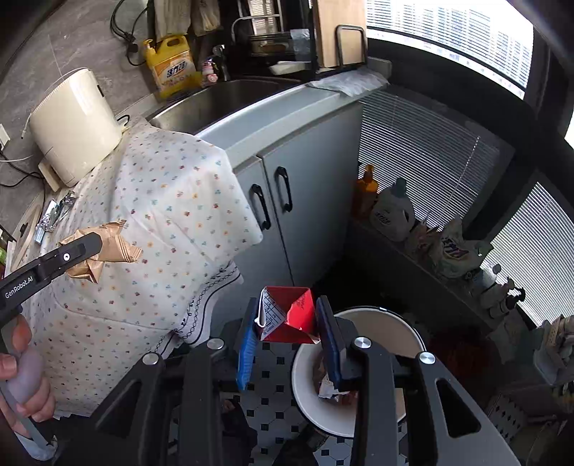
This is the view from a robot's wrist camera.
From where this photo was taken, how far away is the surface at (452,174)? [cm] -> 51 centimeters
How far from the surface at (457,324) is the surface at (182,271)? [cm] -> 101 centimeters
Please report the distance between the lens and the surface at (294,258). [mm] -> 681 millimeters
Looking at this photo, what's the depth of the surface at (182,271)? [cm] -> 31 centimeters
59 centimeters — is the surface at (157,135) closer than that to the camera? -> yes
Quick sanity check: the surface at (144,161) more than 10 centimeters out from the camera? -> yes
